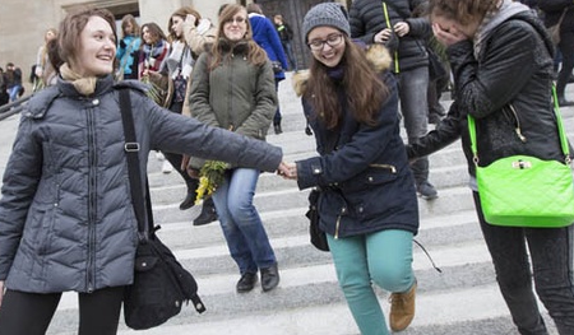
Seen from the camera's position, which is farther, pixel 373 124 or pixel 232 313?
pixel 232 313

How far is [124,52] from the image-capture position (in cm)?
640

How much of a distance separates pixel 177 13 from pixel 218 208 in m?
2.67

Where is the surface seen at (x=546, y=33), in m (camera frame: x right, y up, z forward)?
(1.05, 0.54, 1.88)

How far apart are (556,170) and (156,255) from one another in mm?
1577

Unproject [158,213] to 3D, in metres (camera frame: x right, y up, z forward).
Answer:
(-1.35, -0.48, 4.69)

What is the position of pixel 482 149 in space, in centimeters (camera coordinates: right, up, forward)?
(83, 8, 196)

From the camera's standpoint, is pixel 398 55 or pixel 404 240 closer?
pixel 404 240

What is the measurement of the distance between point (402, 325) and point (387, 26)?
8.83 feet

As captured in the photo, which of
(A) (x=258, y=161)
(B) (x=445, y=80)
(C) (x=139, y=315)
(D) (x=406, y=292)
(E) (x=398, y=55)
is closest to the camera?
(C) (x=139, y=315)

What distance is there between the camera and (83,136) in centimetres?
173

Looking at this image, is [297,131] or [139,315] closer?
[139,315]

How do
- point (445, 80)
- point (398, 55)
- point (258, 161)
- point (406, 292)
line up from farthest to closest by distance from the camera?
point (445, 80) → point (398, 55) → point (406, 292) → point (258, 161)

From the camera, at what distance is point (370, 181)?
214cm

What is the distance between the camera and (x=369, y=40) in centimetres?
418

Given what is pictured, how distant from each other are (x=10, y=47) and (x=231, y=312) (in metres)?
15.4

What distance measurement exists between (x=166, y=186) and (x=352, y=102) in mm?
3728

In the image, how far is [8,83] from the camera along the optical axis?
11.6 metres

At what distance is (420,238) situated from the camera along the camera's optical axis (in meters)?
3.75

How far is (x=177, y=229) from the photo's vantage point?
167 inches

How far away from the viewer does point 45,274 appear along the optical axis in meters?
1.63

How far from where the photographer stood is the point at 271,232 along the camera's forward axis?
4206mm

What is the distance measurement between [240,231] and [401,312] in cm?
124
